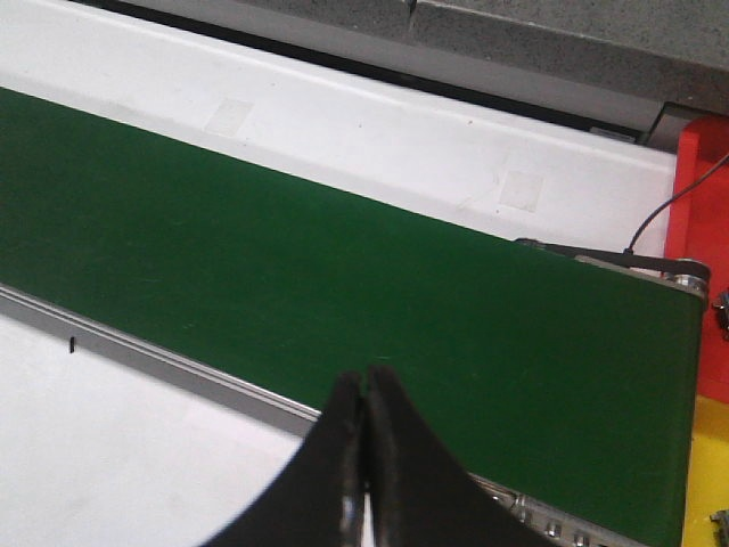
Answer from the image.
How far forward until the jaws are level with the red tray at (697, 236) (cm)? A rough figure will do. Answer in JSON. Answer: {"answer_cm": 32}
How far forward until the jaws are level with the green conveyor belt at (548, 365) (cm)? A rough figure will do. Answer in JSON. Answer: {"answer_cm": 18}
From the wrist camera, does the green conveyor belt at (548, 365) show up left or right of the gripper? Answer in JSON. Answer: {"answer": "right"}
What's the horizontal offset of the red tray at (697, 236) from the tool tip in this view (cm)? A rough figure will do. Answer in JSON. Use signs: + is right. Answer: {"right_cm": 26}
